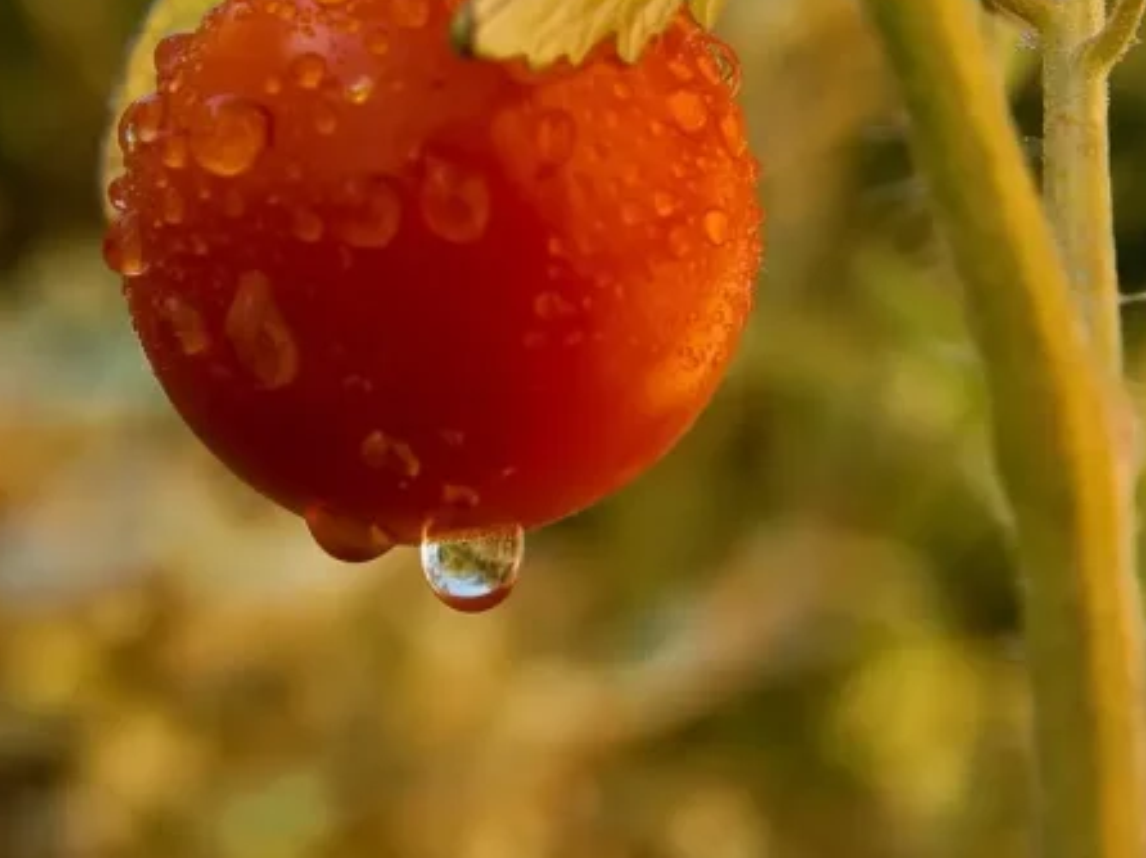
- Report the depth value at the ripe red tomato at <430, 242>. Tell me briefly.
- About 125 mm.
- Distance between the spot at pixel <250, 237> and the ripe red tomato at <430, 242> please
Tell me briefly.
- 9 mm
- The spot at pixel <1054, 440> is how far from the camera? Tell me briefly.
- Estimated at 109 mm.
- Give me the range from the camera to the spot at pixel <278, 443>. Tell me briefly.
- 129 mm.
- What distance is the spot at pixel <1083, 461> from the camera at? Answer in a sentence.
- It's about 109 mm away.
